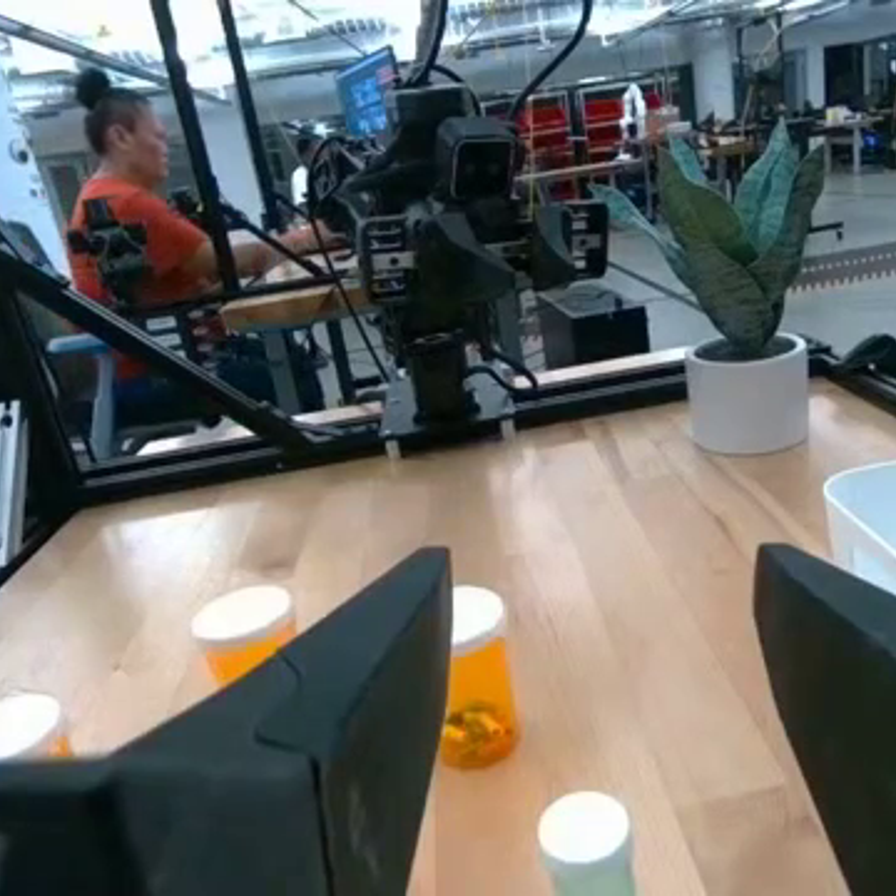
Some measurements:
[request] If the white cap located at <16, 730> is handed over to where the round cap located at <476, 601> sits, which way does it travel in the image, left or right? Format: JSON
[reply] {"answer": "right"}
[request] Which side of the round cap located at <476, 601> would I tap, right or left as seen in the image, to move it farther from the white cap located at <16, 730>? Format: JSON
[reply] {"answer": "left"}
